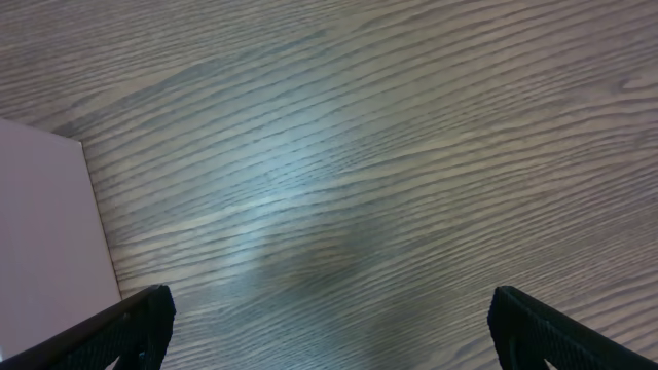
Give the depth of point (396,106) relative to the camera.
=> ~28.0 centimetres
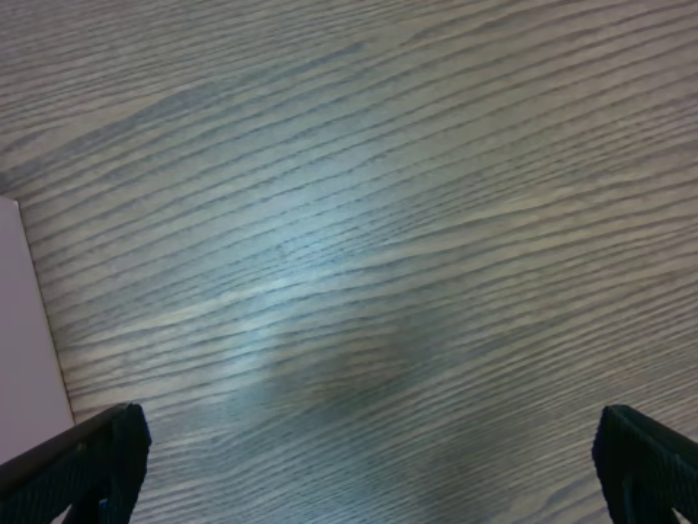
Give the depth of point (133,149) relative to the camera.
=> ~26.9 centimetres
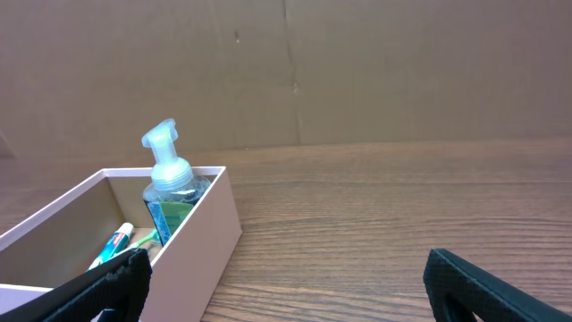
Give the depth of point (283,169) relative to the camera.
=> ~55.5 centimetres
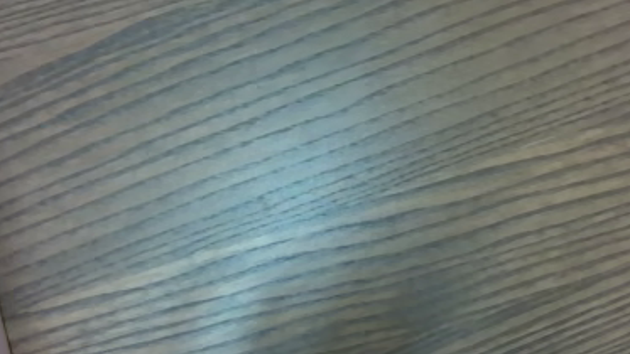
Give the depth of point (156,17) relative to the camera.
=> ~28.4 centimetres
